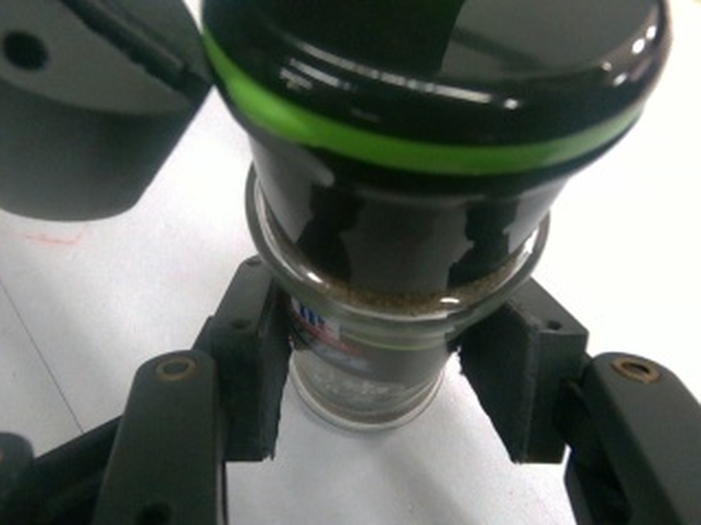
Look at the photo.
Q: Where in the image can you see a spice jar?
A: [366, 362]
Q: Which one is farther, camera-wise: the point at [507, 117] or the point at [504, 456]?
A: The point at [504, 456] is further away.
